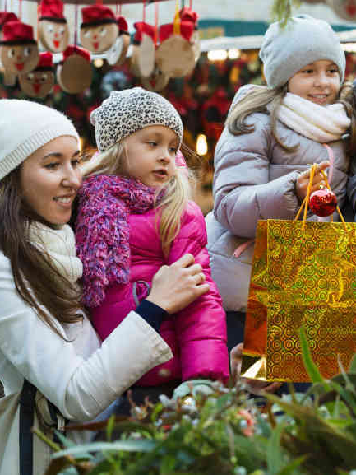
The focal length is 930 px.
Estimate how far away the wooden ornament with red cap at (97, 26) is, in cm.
316.6
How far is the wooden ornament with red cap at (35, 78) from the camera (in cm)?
354.5
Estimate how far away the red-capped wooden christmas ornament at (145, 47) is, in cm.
324.2
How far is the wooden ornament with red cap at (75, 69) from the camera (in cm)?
343.0
